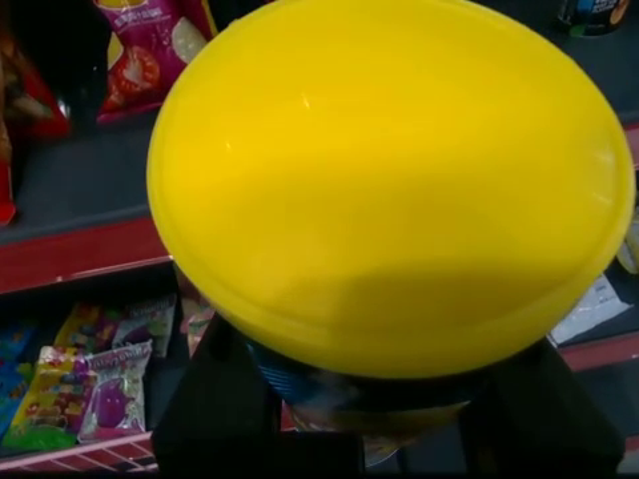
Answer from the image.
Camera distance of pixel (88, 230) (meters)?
0.344
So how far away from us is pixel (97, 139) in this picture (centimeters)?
44.8
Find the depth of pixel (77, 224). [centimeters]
34.7
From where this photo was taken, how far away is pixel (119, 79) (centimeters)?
44.4
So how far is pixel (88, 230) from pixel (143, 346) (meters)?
0.421
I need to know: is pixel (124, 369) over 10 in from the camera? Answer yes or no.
Yes.
